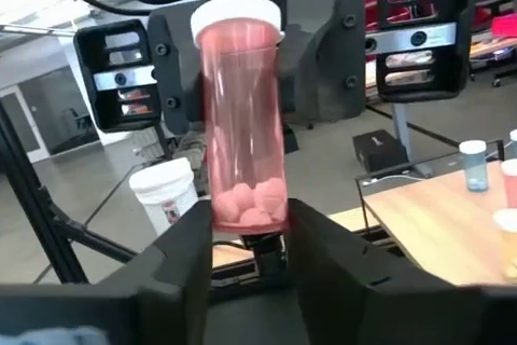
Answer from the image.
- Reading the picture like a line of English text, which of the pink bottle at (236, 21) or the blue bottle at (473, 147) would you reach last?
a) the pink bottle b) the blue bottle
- b
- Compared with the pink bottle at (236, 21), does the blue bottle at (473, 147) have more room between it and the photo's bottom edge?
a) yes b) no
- b
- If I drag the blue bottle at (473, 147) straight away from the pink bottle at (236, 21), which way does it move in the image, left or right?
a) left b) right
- b
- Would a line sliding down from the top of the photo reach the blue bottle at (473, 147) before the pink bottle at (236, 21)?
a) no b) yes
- a
